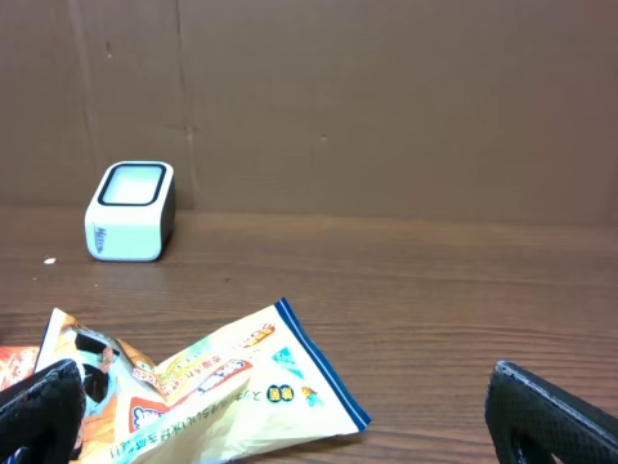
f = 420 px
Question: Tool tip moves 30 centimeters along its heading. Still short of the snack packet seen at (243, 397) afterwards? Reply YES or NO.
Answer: NO

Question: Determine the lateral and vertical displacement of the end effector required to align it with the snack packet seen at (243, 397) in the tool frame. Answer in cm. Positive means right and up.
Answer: (-2.5, -13.9)

